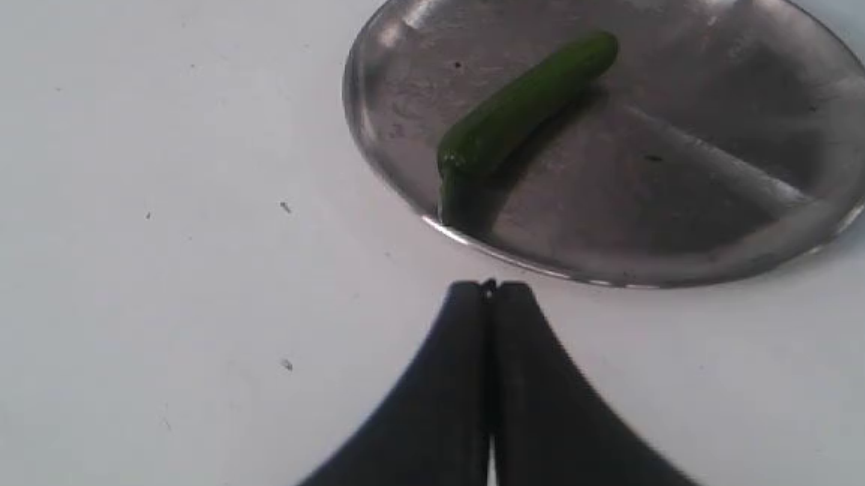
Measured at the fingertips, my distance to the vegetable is 20 centimeters.
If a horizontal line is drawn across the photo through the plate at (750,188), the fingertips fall below it.
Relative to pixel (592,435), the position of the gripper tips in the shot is higher.
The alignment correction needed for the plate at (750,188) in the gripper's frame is 11 centimeters right and 6 centimeters down.
